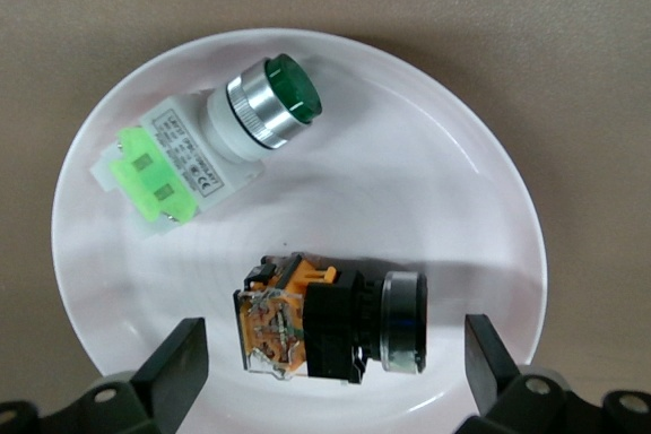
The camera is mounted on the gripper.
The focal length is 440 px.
A point further along the ray from the green switch near (216, 146) past the orange switch near (328, 321) lies on which side of the orange switch near (328, 321), left or right? Answer: right
After mirroring the image horizontally, which of the two has the smaller x coordinate, the orange switch near (328, 321) or the green switch near (216, 146)? Answer: the orange switch
If a horizontal line swept up the image from its bottom edge, which would it touch first, the green switch near (216, 146) or the orange switch near (328, 321)? Answer: the orange switch
